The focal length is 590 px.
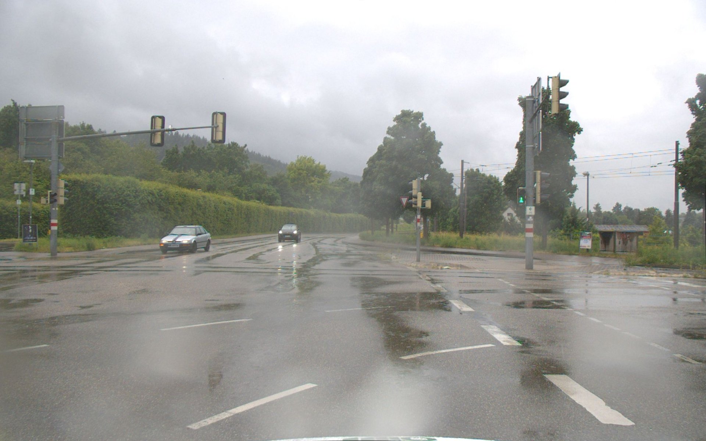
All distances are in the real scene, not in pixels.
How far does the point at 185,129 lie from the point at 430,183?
20.0m

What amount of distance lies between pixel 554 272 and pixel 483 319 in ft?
38.0

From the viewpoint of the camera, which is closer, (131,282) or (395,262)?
(131,282)

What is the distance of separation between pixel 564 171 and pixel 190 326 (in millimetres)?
29915

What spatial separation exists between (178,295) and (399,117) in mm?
34019

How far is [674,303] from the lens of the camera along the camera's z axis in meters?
12.1

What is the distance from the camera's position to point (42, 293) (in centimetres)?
1252

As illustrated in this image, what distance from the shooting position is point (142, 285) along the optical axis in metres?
14.2

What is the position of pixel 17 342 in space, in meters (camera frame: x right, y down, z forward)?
(-4.27, 1.49, 7.41)

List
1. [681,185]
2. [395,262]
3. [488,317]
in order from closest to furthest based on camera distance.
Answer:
1. [488,317]
2. [395,262]
3. [681,185]

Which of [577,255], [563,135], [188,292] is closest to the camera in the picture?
[188,292]

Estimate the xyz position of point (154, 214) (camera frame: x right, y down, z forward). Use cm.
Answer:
(-1441, -17, 4196)

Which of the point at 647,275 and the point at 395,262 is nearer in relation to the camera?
the point at 647,275

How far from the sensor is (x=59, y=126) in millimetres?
28097

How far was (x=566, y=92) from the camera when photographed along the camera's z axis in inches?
728

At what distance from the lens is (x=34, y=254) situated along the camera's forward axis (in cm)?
2885

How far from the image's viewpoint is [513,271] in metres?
20.0

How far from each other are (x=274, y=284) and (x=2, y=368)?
28.8 feet

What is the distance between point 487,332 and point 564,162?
92.2 feet

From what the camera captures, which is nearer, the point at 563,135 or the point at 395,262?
the point at 395,262

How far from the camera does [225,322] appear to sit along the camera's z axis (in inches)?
352

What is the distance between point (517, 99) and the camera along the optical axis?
3546 centimetres

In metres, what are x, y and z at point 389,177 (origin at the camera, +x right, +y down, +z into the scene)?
(2.24, -2.75, 43.11)
